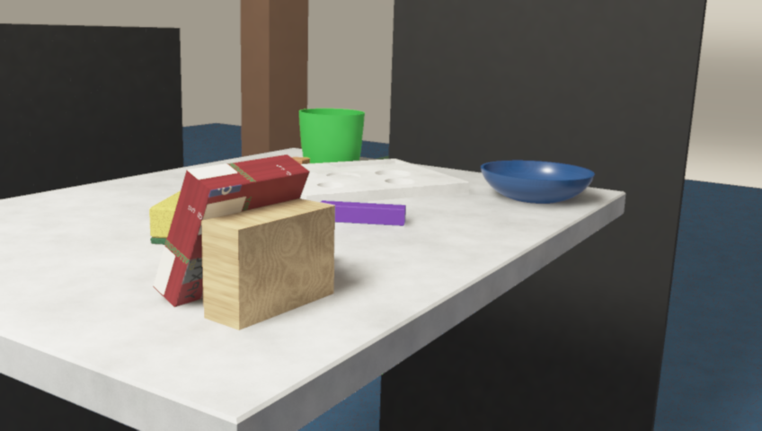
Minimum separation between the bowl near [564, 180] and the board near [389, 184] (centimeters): 2.1 cm
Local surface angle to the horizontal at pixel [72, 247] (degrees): 0 deg
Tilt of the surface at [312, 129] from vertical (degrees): 5 deg
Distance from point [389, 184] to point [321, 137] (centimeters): 18.5 cm
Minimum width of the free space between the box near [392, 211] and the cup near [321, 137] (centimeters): 27.3 cm
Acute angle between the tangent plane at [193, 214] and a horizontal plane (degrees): 90 deg
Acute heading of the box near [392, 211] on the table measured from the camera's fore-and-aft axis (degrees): 85 deg
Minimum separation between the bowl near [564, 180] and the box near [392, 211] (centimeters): 14.4 cm
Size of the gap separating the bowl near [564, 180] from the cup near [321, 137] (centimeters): 20.9 cm
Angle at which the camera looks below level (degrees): 13 deg
